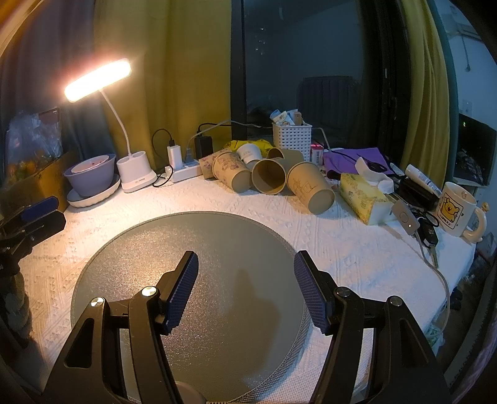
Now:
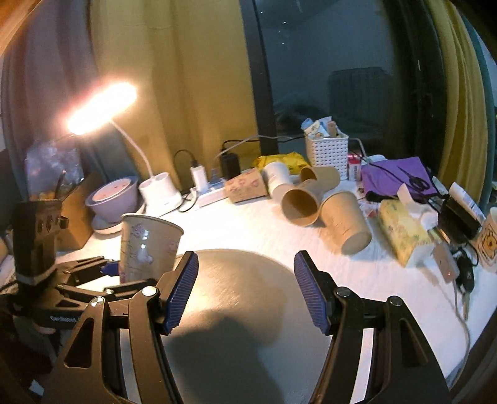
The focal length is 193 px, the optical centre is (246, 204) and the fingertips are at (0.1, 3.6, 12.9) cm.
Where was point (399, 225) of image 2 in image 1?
[358, 189]
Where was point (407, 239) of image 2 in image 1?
[366, 198]
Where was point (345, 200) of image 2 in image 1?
[310, 168]
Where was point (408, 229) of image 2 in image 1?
[366, 192]
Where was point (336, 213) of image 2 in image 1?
[302, 175]
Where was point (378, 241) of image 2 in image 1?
[340, 205]
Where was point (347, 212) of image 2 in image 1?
[312, 175]
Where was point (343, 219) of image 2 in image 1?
[308, 179]
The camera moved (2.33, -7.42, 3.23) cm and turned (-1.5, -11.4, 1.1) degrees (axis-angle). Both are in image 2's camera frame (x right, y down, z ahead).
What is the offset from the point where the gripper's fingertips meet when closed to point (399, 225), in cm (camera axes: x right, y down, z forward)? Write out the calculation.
Match in image 1: (358, 189)
Lens distortion: too large to triangulate
Depth ~ 23.4 cm
Right of the camera ~ 24.2 cm
Down from the camera ~ 3.3 cm
From the fingertips = (right, down, depth) - fingertips = (24.2, 3.3, 23.4) - (0.1, 3.6, 12.9) = (24.1, -0.3, 10.5) cm
Between the fingers? no
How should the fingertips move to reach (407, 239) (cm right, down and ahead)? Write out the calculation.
Match in image 1: (366, 198)
Lens distortion: too large to triangulate
Depth ~ 20.9 cm
Right of the camera ~ 23.9 cm
Down from the camera ~ 5.1 cm
From the fingertips = (right, down, depth) - fingertips = (23.9, 5.1, 20.9) - (0.1, 3.6, 12.9) = (23.8, 1.5, 8.0) cm
Between the fingers? no
